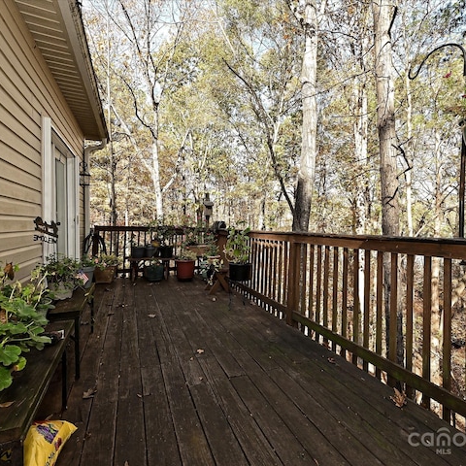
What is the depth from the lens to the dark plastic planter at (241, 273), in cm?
383.8
